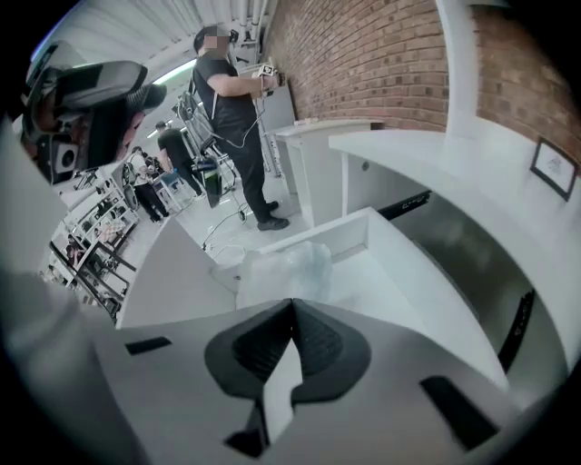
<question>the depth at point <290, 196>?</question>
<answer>66.5 inches</answer>
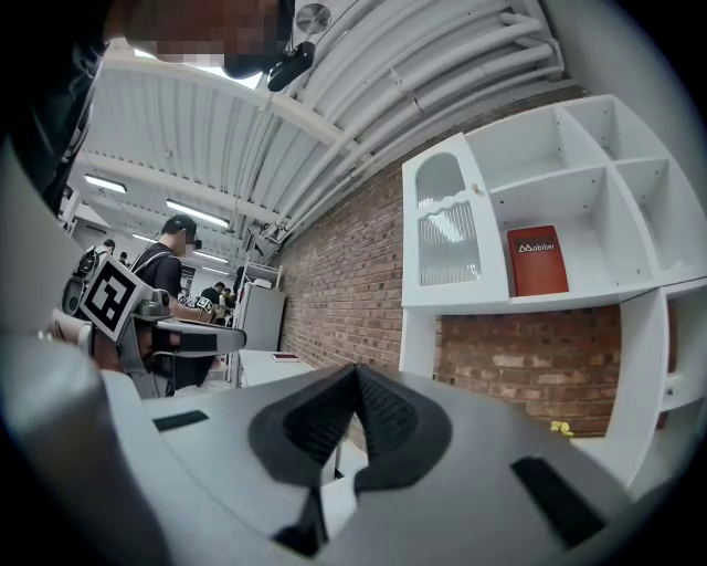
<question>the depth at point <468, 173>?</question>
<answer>16.9 inches</answer>
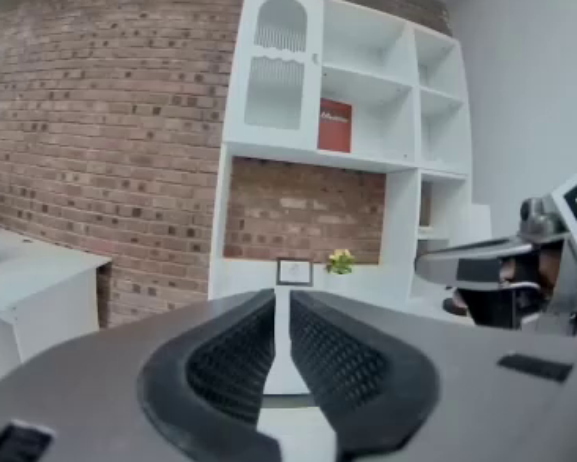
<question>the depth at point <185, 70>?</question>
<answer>34.8 inches</answer>
